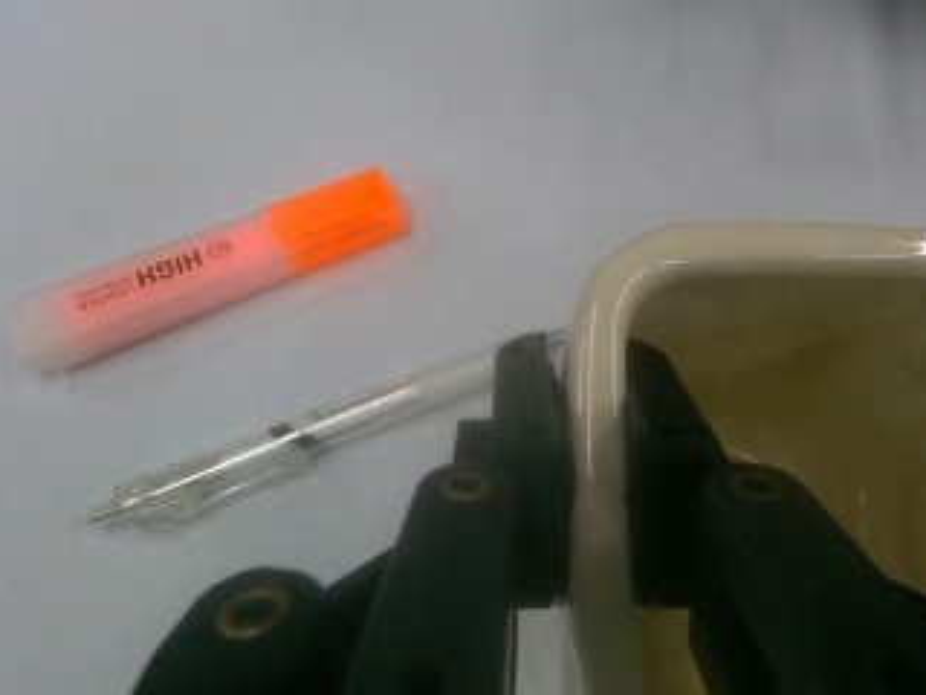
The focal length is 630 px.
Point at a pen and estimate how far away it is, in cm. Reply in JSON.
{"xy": [169, 496], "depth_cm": 17.2}
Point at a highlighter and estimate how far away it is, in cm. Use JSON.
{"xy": [134, 296], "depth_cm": 18.4}
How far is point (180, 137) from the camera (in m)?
0.23
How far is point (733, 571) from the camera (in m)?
0.06
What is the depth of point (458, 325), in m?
0.20
